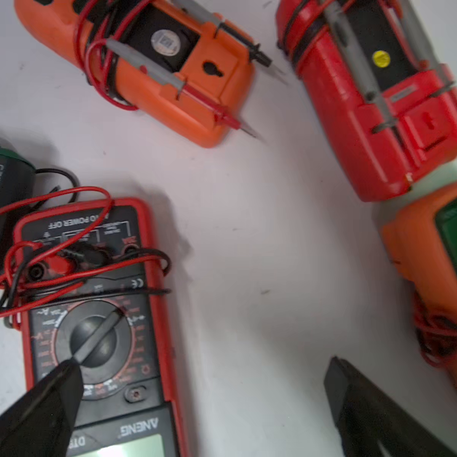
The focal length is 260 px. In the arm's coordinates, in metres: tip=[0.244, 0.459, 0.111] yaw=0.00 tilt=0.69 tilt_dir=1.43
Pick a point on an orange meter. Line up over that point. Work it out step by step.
Orange meter: at (428, 253)
Where the gripper would land: (188, 330)
Offset right in the picture ≈ 0.154 m
Offset up in the picture ≈ 0.050 m
Picture right, in the arm's axes = (cos(yaw), sin(yaw)) = (cos(0.00), sin(0.00)) = (1.000, 0.000)
Picture up, in the arm's axes = (-sin(yaw), cos(yaw)) = (0.000, 1.000)
Move = offset right × picture right + offset up × picture up = 0.154 × (1.000, 0.000) + 0.050 × (0.000, 1.000) = (0.154, 0.050) m
New position = tip + move = (0.244, 0.459) + (0.154, 0.050) = (0.398, 0.509) m
Length of the move = √(0.154² + 0.050²) = 0.162 m
Lined up already (within 0.02 m)? 0.162 ≥ 0.02, so no
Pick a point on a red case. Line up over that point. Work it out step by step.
Red case: at (104, 317)
Where the gripper would land: (188, 330)
Offset right in the picture ≈ -0.052 m
Offset up in the picture ≈ 0.012 m
Picture right, in the arm's axes = (cos(yaw), sin(yaw)) = (cos(0.00), sin(0.00)) = (1.000, 0.000)
Picture up, in the arm's axes = (-sin(yaw), cos(yaw)) = (0.000, 1.000)
Move = offset right × picture right + offset up × picture up = -0.052 × (1.000, 0.000) + 0.012 × (0.000, 1.000) = (-0.052, 0.012) m
New position = tip + move = (0.244, 0.459) + (-0.052, 0.012) = (0.192, 0.471) m
Length of the move = √((-0.052)² + 0.012²) = 0.053 m
Lined up already (within 0.02 m)? 0.053 ≥ 0.02, so no
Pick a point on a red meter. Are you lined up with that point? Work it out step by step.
Red meter: at (388, 118)
Where the gripper would land: (188, 330)
Offset right in the picture ≈ 0.129 m
Offset up in the picture ≈ 0.134 m
Picture right, in the arm's axes = (cos(yaw), sin(yaw)) = (cos(0.00), sin(0.00)) = (1.000, 0.000)
Picture up, in the arm's axes = (-sin(yaw), cos(yaw)) = (0.000, 1.000)
Move = offset right × picture right + offset up × picture up = 0.129 × (1.000, 0.000) + 0.134 × (0.000, 1.000) = (0.129, 0.134) m
New position = tip + move = (0.244, 0.459) + (0.129, 0.134) = (0.373, 0.593) m
Length of the move = √(0.129² + 0.134²) = 0.186 m
Lined up (within 0.02 m)? 0.186 ≥ 0.02, so no
